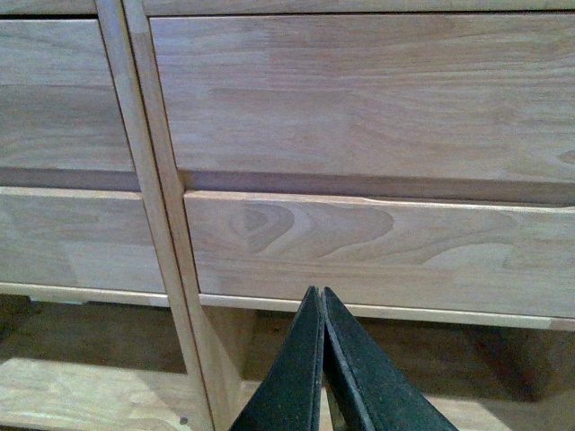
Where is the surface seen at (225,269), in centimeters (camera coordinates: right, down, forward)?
(-7.3, 5.8, 41.5)

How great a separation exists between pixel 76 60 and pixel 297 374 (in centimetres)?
34.4

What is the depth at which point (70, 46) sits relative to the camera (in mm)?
300

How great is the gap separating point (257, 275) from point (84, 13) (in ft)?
0.965

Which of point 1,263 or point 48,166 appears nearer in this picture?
point 48,166

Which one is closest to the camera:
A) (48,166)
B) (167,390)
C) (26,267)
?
(48,166)

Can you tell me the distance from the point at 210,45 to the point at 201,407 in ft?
1.658

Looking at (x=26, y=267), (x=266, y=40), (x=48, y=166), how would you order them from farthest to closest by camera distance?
(x=26, y=267) → (x=48, y=166) → (x=266, y=40)

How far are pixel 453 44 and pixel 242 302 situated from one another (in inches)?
13.36

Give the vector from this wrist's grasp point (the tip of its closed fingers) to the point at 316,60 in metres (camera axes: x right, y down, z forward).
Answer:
(0.015, -0.150, 0.184)

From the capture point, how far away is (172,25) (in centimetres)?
28.3

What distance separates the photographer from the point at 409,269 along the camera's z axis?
0.389 metres

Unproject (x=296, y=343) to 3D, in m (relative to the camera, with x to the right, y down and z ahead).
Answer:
(0.002, 0.026, 0.075)

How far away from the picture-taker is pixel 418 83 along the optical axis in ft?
0.944

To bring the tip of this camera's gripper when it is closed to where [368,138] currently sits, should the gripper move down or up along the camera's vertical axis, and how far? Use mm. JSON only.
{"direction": "up", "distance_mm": 94}

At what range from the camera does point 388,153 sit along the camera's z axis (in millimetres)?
323

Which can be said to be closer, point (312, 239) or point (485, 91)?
point (485, 91)

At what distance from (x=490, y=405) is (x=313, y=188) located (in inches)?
21.98

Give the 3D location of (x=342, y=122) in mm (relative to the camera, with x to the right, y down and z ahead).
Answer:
(48, -84, 310)

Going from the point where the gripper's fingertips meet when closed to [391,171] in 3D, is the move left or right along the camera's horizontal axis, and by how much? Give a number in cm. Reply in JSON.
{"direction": "right", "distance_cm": 8.9}

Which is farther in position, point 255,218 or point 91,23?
point 255,218

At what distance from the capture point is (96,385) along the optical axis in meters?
0.670

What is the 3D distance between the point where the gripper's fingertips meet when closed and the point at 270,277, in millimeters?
317

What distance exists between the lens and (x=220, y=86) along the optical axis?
0.304m

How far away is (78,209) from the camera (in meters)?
0.388

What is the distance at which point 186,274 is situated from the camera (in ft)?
1.376

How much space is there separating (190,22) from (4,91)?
19.4cm
